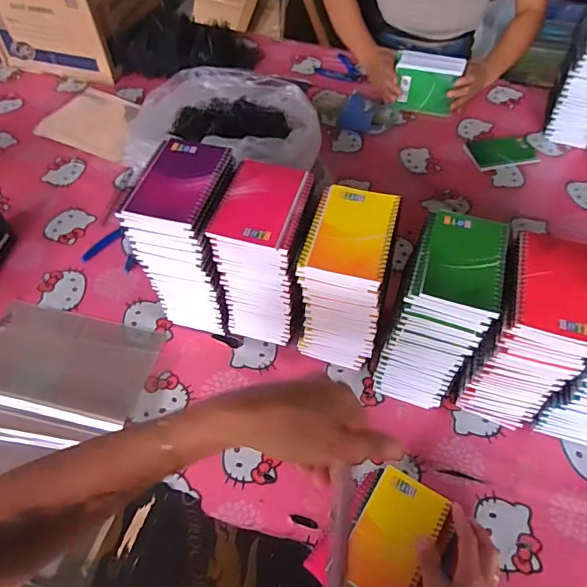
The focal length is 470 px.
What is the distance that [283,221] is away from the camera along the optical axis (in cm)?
53.5

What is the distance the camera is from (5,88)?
3.716ft

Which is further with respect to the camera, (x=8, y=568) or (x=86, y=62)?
(x=86, y=62)

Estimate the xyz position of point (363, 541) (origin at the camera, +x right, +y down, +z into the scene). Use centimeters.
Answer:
(7.6, 27.0, 49.4)

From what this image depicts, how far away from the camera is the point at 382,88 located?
42.08 inches

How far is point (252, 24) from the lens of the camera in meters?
2.424

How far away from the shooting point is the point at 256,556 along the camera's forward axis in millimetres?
523

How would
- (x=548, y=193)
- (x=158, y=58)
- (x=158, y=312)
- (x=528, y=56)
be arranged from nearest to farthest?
(x=158, y=312) < (x=548, y=193) < (x=158, y=58) < (x=528, y=56)

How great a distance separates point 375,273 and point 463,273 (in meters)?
0.090

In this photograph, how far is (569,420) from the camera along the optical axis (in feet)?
1.908

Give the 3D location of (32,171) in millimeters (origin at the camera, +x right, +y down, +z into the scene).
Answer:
(-501, -230, 939)

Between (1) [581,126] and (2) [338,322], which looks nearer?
(2) [338,322]

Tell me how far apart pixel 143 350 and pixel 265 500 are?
0.912 ft

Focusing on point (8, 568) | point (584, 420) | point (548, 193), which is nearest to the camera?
point (8, 568)

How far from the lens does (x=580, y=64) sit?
35.06 inches

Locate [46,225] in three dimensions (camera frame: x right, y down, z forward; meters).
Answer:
(-0.429, -0.114, 0.840)

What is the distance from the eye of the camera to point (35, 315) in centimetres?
72.6

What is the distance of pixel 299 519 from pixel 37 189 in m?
0.760

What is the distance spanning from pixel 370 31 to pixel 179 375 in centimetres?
97.3

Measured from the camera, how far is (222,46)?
114.9cm

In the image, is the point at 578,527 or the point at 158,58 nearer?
the point at 578,527

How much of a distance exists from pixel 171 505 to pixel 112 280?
369 millimetres

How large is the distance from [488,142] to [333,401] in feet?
2.792
